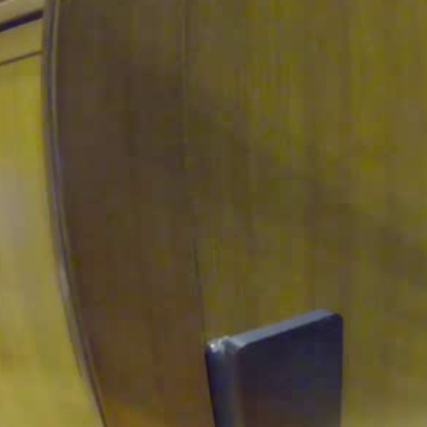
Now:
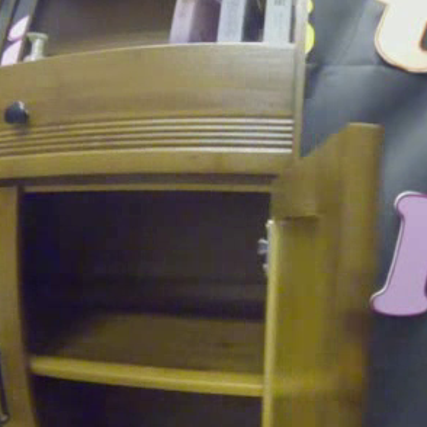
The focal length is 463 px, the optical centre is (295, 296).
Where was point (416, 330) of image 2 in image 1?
out of view
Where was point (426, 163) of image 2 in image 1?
out of view
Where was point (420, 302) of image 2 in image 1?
out of view
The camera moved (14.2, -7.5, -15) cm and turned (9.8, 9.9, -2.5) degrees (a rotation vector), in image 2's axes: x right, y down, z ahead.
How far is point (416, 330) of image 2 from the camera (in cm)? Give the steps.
Match in image 1: out of view, so can't triangulate
Estimated depth ≈ 102.3 cm
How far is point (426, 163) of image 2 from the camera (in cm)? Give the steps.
Match in image 1: out of view, so can't triangulate
Estimated depth ≈ 96.0 cm
